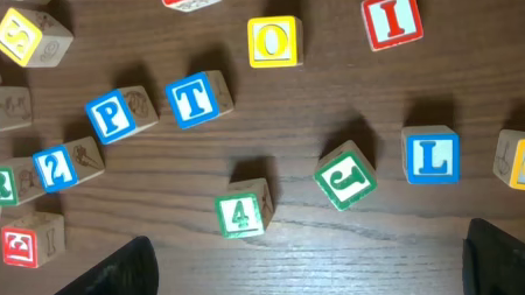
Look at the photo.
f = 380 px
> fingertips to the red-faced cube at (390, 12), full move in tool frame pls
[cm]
5.1 to the right, then 3.8 up, then 15.2 forward
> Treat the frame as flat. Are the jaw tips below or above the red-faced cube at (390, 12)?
below
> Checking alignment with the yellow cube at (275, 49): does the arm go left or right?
left
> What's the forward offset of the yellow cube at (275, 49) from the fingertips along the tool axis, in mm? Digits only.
156
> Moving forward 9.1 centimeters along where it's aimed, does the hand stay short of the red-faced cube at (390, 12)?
yep
